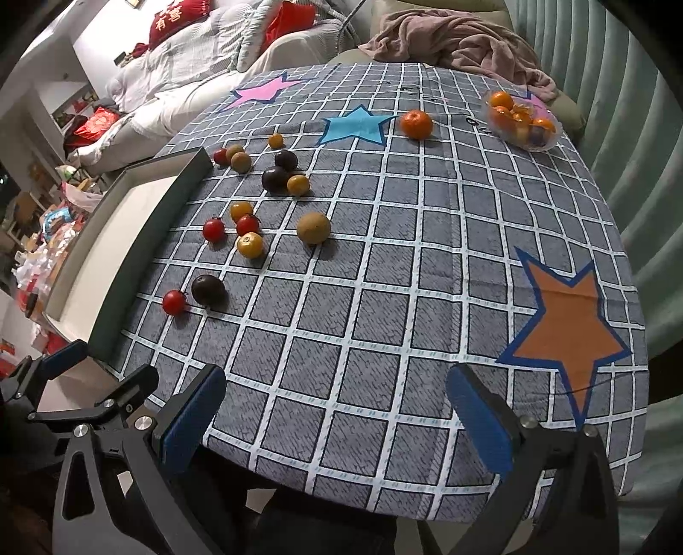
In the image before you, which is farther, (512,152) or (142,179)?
(142,179)

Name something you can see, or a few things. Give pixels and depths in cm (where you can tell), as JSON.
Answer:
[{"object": "orange star", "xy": [568, 325]}, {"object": "brown fruit", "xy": [313, 228], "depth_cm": 19.8}]

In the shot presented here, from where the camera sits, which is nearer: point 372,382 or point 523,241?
point 372,382

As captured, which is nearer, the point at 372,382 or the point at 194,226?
the point at 372,382

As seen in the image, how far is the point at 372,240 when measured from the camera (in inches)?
8.22

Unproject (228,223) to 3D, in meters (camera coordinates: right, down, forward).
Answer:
(-0.107, -0.070, 0.245)

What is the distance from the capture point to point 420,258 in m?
0.193

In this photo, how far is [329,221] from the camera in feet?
0.670

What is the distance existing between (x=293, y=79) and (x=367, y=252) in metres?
0.548

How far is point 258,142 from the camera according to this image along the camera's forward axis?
0.316 metres

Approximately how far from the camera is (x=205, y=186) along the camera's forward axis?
0.944 feet

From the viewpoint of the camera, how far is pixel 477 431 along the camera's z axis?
2.98 inches

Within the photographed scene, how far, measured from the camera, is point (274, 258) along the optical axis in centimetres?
21.4

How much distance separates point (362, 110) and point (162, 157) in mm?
316

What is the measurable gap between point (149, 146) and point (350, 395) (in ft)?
6.388

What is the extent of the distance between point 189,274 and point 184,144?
333mm

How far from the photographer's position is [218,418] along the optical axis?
0.157 m

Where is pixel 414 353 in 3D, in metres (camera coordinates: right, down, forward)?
(0.052, 0.040, 0.162)
